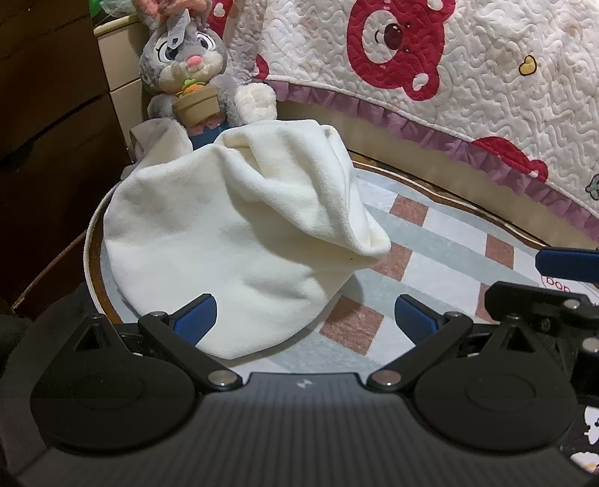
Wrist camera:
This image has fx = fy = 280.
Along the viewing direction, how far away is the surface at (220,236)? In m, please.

About 0.334 metres.

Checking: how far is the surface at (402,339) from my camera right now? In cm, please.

34.5 centimetres, roughly.

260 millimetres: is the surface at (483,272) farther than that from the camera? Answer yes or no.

Yes.

